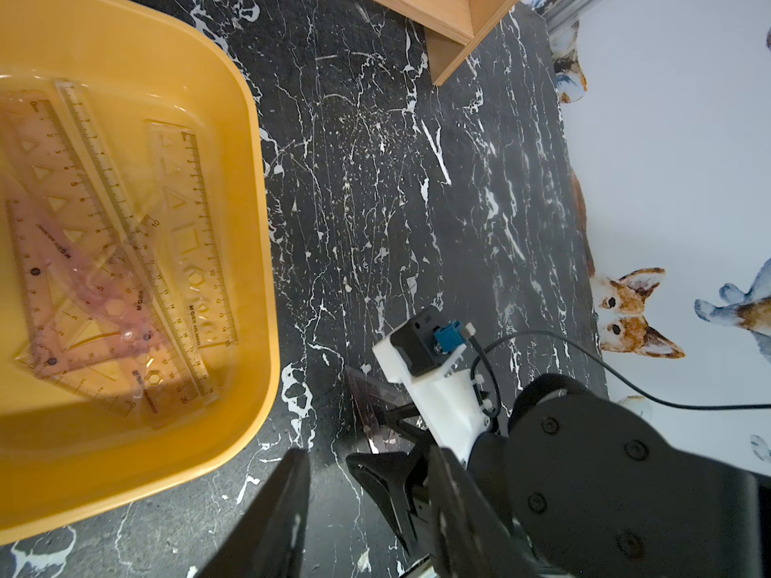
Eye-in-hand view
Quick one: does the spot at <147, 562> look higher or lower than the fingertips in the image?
Lower
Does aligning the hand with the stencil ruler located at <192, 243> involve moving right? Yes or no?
No
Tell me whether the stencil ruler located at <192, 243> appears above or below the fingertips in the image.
Above
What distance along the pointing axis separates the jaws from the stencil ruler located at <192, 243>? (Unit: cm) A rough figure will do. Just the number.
16
